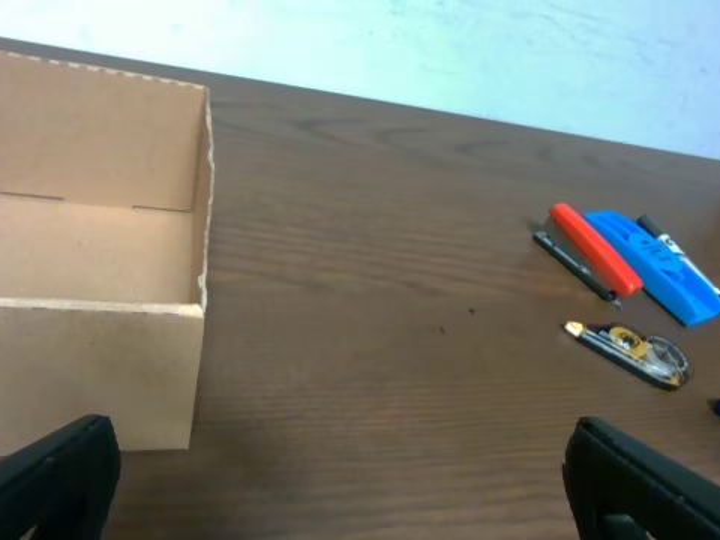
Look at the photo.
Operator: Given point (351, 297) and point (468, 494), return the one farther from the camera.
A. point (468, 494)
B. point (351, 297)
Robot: B
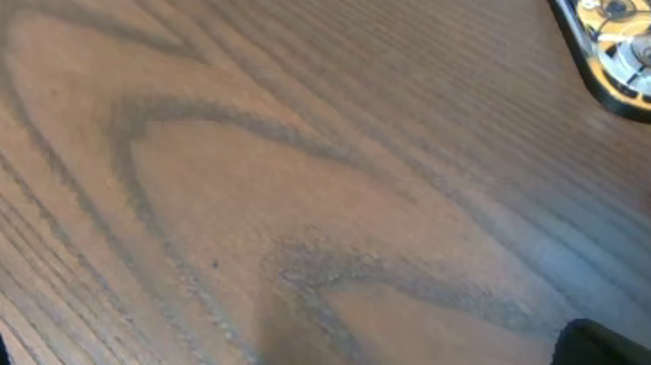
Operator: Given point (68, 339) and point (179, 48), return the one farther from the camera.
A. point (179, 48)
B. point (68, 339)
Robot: A
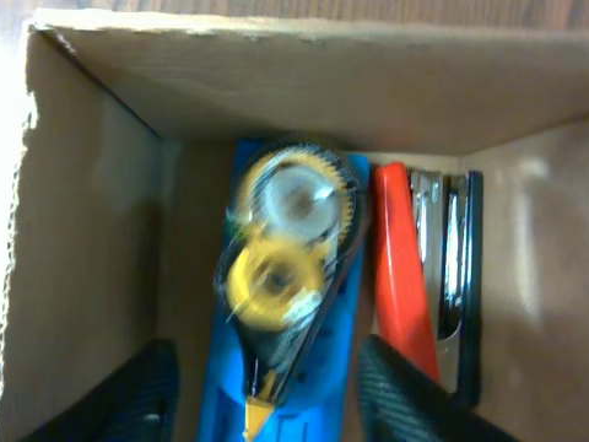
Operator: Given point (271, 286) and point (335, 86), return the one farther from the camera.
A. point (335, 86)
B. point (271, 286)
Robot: B
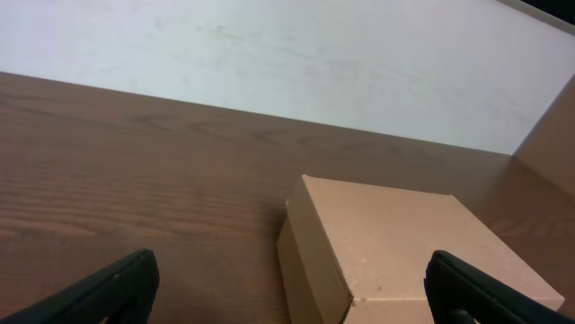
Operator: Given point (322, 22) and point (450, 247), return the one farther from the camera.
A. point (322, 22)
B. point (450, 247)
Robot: A
